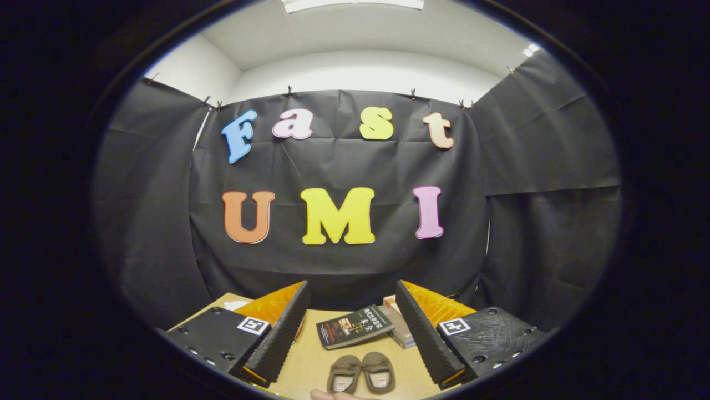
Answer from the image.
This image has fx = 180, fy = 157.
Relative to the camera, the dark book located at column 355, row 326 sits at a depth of 0.484 meters.
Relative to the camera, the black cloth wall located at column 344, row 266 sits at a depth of 0.819 meters.
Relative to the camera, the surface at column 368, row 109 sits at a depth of 0.945 meters.
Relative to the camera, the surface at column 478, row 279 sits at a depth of 0.864 meters.
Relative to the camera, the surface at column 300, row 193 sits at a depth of 0.864 meters.
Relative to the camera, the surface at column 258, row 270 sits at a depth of 0.774 meters.
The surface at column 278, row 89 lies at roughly 0.912 meters from the camera.
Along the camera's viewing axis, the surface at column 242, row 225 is 0.807 meters out.
